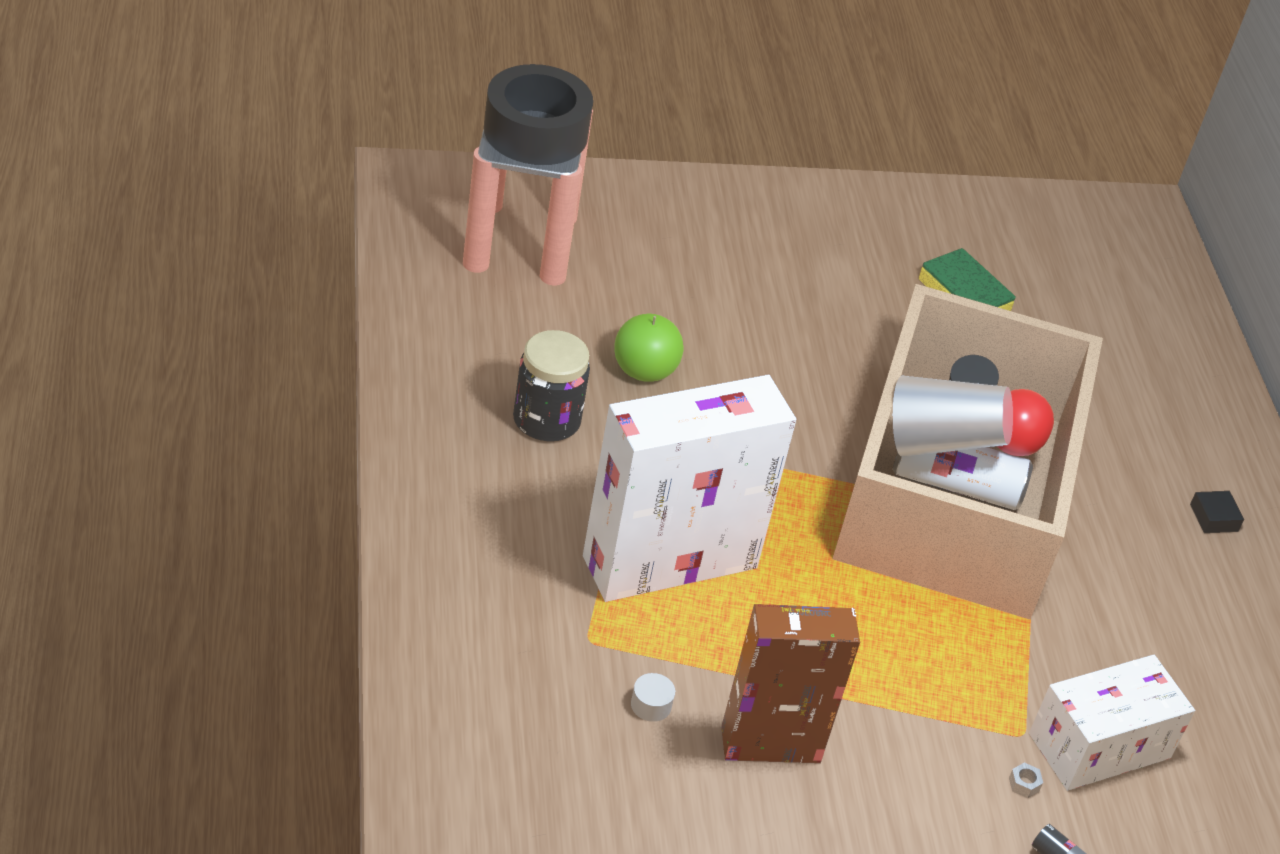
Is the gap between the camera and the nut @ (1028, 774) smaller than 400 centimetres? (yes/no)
yes
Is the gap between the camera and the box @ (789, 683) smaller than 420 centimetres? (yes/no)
yes
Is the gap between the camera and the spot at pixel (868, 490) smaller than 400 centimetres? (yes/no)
yes
